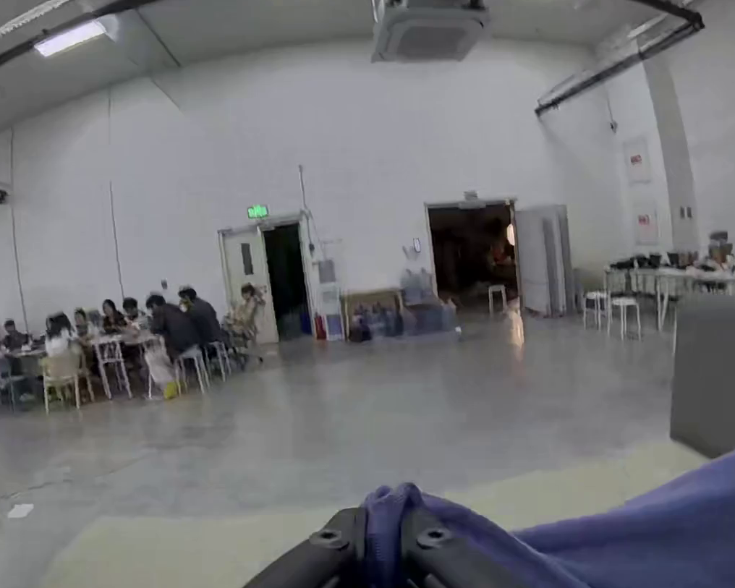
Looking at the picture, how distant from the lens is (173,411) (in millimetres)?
3771

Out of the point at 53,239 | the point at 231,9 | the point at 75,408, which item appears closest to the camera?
the point at 75,408

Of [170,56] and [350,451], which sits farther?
[170,56]

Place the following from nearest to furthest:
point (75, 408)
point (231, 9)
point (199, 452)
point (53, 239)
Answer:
point (199, 452), point (75, 408), point (231, 9), point (53, 239)

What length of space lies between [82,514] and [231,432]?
142.0 centimetres

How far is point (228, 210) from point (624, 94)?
770.6cm

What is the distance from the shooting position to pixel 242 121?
6.524 meters

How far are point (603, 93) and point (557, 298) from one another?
473.6 cm

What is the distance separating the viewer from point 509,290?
7.651 meters

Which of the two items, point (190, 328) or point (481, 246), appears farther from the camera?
point (481, 246)

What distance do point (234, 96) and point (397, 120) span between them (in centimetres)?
287.1

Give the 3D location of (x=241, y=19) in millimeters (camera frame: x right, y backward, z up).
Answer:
(-1982, -5432, 4360)

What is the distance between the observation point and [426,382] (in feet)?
12.785

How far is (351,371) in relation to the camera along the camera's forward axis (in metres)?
4.632

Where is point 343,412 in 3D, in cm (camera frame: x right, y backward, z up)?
(-19.9, -332.5, -98.6)

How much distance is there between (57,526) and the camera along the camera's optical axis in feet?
5.464

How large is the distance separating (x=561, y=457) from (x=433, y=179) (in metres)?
5.627

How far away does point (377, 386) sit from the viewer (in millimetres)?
3926

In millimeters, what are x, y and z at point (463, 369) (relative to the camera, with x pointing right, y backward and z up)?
(996, -4141, -774)

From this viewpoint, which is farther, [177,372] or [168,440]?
[177,372]

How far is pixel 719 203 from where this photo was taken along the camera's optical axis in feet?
17.493

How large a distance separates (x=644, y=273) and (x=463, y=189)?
11.060ft

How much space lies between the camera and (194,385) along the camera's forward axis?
15.346 ft
